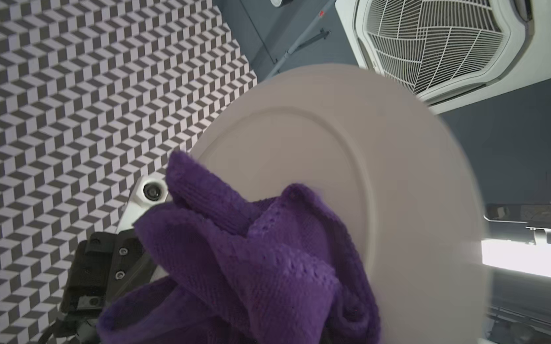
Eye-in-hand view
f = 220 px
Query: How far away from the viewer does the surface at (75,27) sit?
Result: about 0.552 metres
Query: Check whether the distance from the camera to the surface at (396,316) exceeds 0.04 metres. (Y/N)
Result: Y
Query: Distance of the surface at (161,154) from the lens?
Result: about 0.620 metres
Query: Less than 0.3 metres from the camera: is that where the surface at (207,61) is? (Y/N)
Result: N
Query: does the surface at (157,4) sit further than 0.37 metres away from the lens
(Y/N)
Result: Y
